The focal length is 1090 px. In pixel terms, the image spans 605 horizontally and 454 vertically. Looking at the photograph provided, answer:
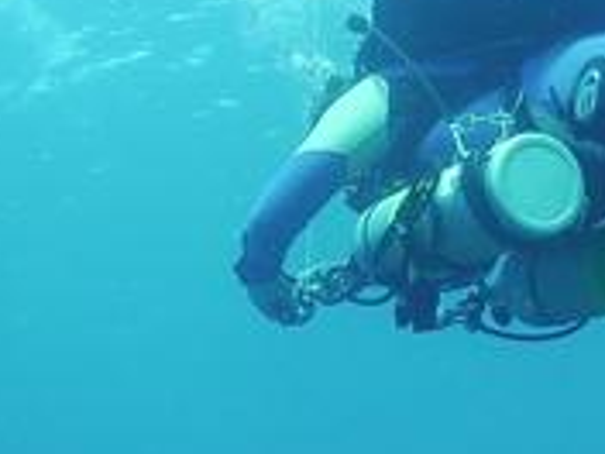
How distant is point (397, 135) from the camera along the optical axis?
5.59m

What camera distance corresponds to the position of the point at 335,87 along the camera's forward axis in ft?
20.8

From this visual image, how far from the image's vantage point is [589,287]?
17.0ft

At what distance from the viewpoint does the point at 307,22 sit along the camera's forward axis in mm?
26188

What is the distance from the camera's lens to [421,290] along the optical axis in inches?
212

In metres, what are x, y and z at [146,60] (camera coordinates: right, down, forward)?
(-4.03, -4.29, 27.62)

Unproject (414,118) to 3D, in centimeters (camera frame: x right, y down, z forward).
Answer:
(55, -55, 554)

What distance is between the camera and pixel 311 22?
26.1m

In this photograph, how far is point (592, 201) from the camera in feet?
17.4

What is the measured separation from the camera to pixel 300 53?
2791 centimetres

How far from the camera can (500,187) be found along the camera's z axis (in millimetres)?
4503

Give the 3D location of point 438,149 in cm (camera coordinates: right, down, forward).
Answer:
(68, -40, 558)
